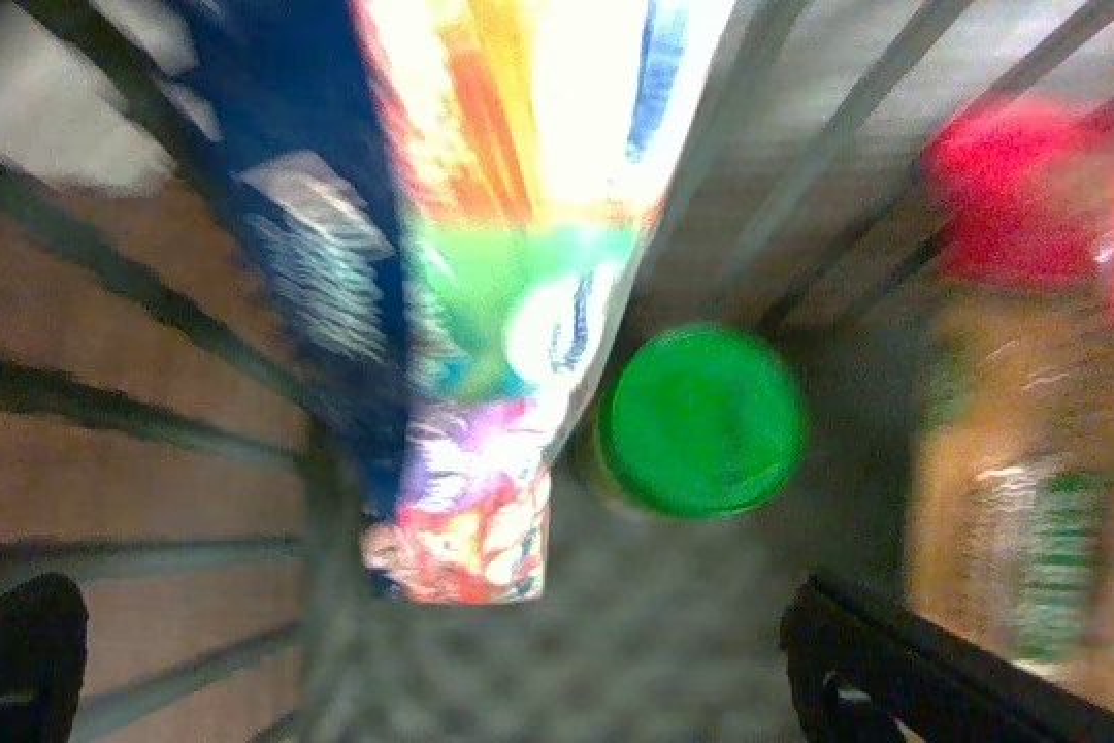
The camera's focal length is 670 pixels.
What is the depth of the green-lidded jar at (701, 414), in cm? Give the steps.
Real span ≈ 6.8 cm
Endpoints: (668, 514), (730, 330)
Span in the image = sqrt((730 - 668)^2 + (514 - 330)^2) = 194 px
Depth = focal length * real span / span in the image = 670 * 6.8 / 194 = 23.5 cm
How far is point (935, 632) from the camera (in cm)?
7.4
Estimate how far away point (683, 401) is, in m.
0.232
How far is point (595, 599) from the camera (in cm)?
30.3
